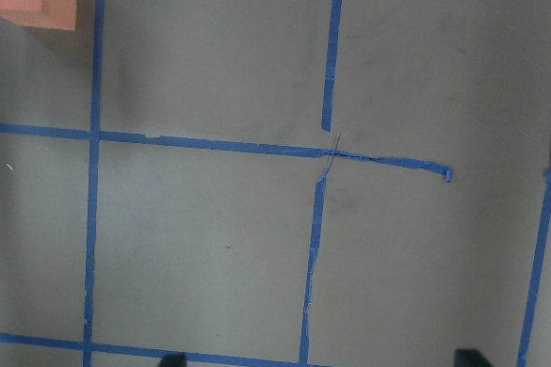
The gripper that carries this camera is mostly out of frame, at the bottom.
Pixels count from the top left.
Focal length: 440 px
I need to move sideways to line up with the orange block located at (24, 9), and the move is 25.1 cm left.
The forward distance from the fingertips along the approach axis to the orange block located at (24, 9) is 25.4 cm.
